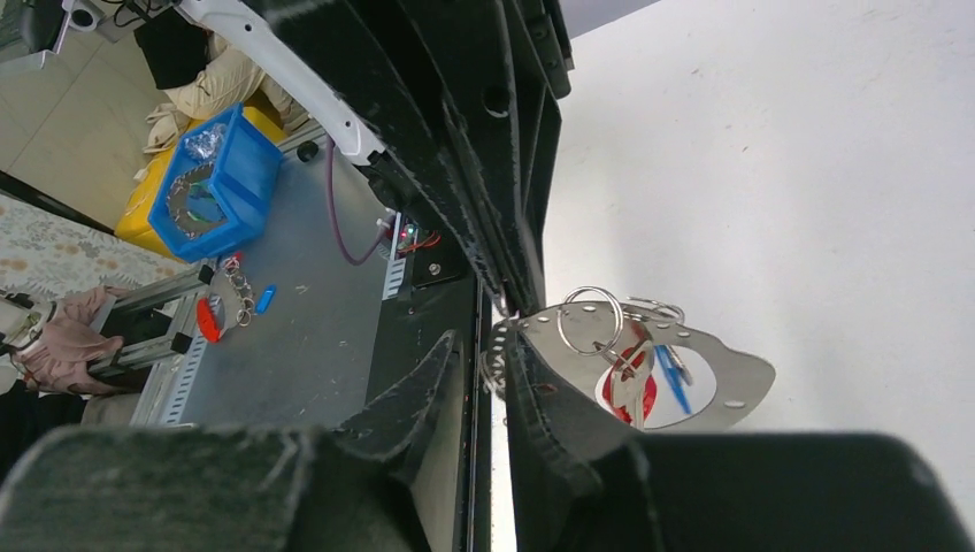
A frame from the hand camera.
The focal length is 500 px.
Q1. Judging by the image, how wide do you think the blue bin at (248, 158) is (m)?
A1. ~0.244 m

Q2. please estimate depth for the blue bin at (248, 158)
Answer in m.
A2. ~0.839 m

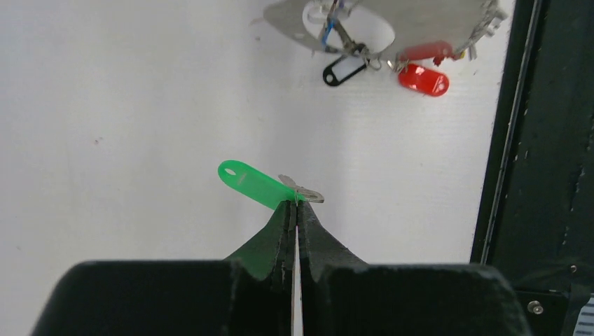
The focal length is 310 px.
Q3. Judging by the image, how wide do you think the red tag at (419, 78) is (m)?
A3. ~0.022 m

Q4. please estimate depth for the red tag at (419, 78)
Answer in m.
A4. ~0.284 m

